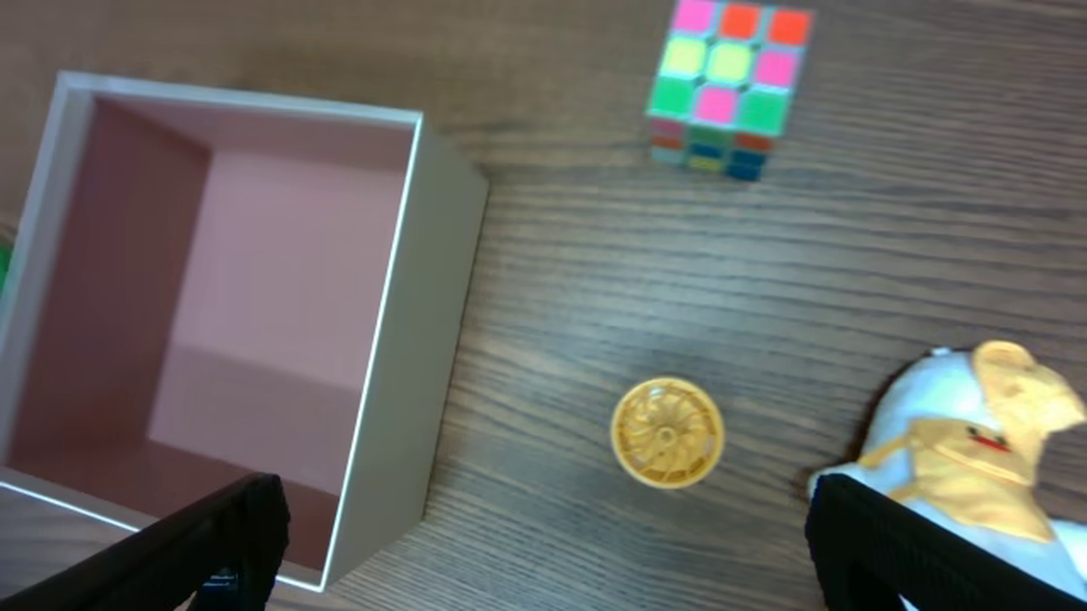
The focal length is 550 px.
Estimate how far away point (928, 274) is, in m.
0.255
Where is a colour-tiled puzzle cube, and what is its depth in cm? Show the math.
Pixel: (737, 41)
Opposite edges: (660, 66), (791, 101)
Span in pixels = √((791 − 660)² + (101 − 66)²) = 136 px
Physical span ≈ 5.6 cm
Distance from the camera = focal length × physical span ÷ span in pixels = 550 × 5.6 ÷ 136 = 22.6 cm
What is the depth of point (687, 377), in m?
0.275
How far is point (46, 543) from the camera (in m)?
0.352
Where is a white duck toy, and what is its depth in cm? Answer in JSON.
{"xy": [972, 409], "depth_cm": 21.2}
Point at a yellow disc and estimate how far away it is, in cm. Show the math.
Pixel: (666, 421)
Opposite edges: (612, 433), (724, 433)
Span in pixels = 724 − 612 = 112 px
Physical span ≈ 5.0 cm
Distance from the camera = focal length × physical span ÷ span in pixels = 550 × 5.0 ÷ 112 = 24.6 cm
